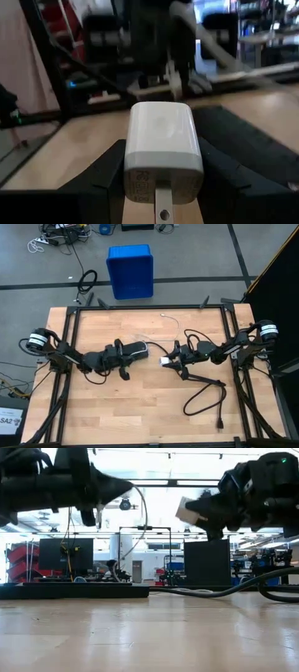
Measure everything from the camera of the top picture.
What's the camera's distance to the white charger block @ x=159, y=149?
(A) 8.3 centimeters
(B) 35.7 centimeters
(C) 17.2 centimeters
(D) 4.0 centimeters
A
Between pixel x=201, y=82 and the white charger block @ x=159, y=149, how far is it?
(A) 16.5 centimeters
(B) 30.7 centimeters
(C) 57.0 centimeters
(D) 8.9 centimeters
C
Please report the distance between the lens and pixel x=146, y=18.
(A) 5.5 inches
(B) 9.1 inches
B
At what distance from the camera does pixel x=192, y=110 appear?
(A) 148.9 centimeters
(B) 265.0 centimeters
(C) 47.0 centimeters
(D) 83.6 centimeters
C
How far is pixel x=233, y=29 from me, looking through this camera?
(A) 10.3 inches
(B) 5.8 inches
A
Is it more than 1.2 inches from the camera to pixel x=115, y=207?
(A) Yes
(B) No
A
